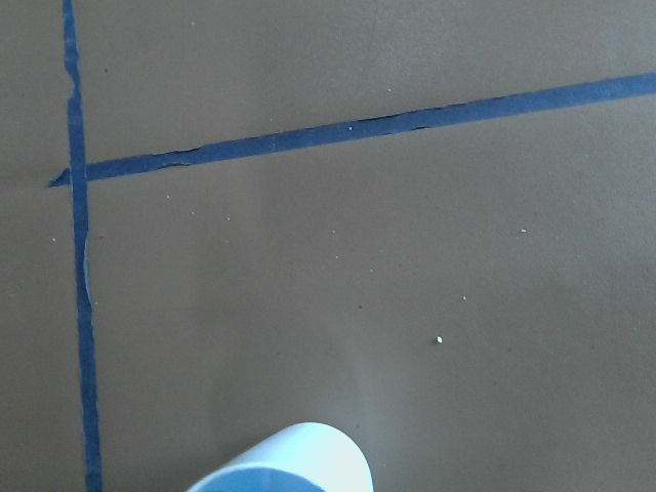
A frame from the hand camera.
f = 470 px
Operator: Which is further into the scene, the surface at column 570, row 339 or the surface at column 43, row 316? Format: JSON
Robot: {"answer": "surface at column 43, row 316"}
Operator: What distance is the surface at column 154, row 450 from the camera at, in inches? Format: JSON
Robot: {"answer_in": 9.9}
Operator: Depth reading at the surface at column 575, row 122, in inches? Format: JSON
Robot: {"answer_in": 9.0}
Operator: depth from camera for the surface at column 216, row 272
(Unit: inches) Format: JSON
Robot: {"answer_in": 9.9}
Operator: Checking: how far is the surface at column 614, row 289 from my camera right now, in inches? Format: JSON
Robot: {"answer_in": 8.7}
